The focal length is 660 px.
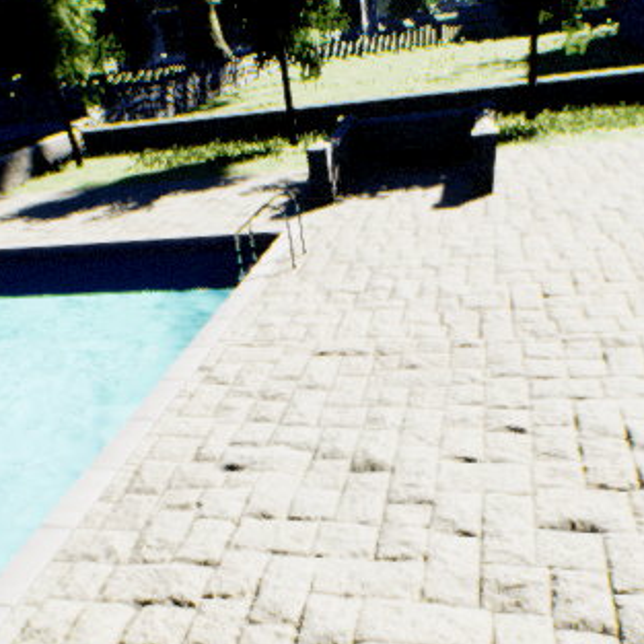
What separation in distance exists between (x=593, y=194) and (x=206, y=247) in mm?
7042

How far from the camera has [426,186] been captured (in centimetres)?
1427

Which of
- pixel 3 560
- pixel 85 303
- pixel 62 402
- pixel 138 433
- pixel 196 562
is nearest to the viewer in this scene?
pixel 196 562

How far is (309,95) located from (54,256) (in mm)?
20760

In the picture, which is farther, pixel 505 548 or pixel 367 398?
pixel 367 398

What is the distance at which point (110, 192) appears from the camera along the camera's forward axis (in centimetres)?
1785

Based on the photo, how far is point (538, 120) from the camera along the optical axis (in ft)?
62.6

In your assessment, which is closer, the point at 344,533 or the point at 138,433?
the point at 344,533

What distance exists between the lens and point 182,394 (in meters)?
7.20

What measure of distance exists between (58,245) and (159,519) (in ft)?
31.7

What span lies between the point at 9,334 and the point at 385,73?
89.9 ft

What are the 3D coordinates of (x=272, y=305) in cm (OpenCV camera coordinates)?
(-68, -16, 928)

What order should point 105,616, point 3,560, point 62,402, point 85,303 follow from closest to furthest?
1. point 105,616
2. point 3,560
3. point 62,402
4. point 85,303

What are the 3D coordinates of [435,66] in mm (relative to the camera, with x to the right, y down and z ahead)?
(5716, -12420, 36385)

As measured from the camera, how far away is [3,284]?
14.3 m

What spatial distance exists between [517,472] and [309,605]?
210 cm

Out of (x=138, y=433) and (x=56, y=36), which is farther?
(x=56, y=36)

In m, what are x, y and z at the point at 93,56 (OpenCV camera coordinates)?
(-6.95, -7.77, 21.95)

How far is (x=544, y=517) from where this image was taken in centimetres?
470

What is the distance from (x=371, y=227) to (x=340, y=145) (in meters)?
3.47

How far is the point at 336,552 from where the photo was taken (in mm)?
4610

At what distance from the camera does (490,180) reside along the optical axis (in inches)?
510

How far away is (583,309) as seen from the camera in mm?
7927
